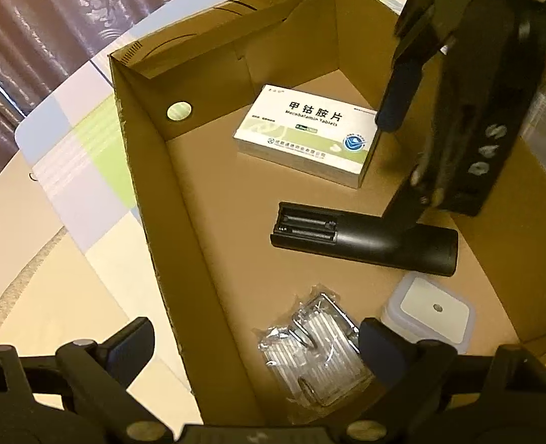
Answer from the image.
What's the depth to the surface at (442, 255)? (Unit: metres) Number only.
0.262
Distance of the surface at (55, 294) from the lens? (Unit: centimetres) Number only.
62.4
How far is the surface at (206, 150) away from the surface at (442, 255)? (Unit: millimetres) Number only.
241
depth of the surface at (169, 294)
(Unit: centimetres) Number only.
17.9
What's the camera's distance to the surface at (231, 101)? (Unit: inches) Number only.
14.6
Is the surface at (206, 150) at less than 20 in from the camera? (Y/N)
Y
